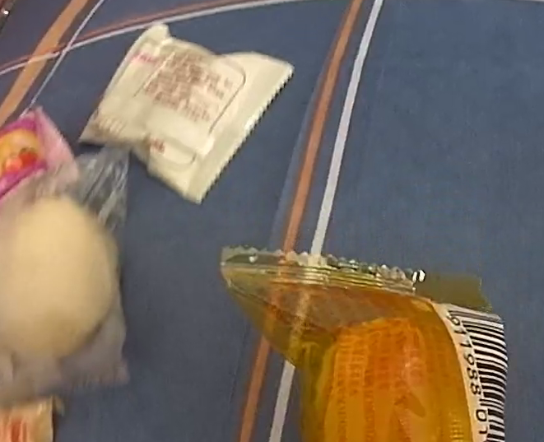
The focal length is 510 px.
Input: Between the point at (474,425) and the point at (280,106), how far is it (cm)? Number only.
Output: 15.0
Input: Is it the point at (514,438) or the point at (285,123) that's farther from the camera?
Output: point at (285,123)
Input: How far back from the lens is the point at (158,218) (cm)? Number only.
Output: 19.5
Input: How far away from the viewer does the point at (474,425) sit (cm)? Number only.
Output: 7.9
